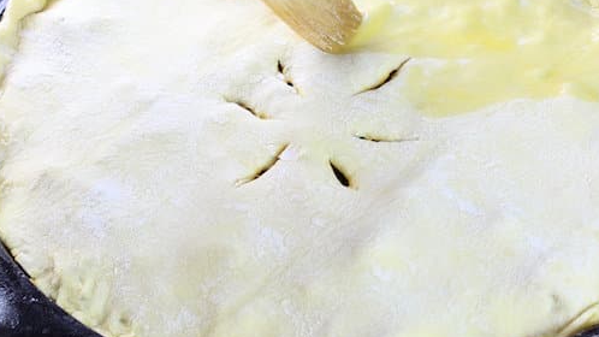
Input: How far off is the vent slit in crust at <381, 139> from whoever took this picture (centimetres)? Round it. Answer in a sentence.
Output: The estimated depth of the vent slit in crust at <381, 139> from the camera is 58 cm.
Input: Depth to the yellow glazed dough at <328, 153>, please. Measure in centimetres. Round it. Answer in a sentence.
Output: The yellow glazed dough at <328, 153> appears at a camera distance of 57 cm.
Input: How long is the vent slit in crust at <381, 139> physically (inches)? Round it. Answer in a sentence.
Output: The object referred to as the vent slit in crust at <381, 139> is roughly 1 in long.
